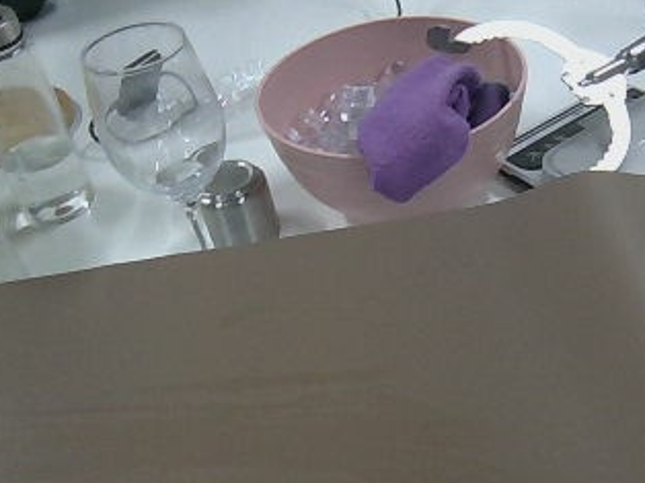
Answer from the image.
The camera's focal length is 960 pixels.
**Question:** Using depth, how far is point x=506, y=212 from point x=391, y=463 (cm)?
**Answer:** 18.2 cm

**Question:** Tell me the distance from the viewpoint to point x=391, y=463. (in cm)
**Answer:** 41.8 cm

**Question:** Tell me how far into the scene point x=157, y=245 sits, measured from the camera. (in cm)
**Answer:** 75.0 cm

